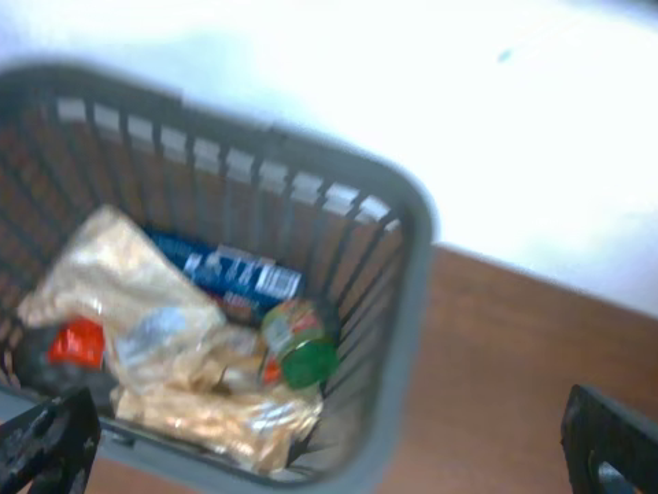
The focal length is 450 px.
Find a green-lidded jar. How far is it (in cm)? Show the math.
Location: (298, 336)
Edges: (282, 303), (319, 382)
Size in pixels = √((319 - 282)² + (382 - 303)²) = 87 px
Real size ≈ 9.9 cm
Depth = focal length · real size / size in pixels = 450 · 9.9 / 87 = 51.2 cm
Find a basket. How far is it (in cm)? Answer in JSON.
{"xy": [59, 142], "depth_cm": 47.5}
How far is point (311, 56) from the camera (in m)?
0.523
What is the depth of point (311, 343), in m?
0.488
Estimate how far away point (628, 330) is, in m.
0.701
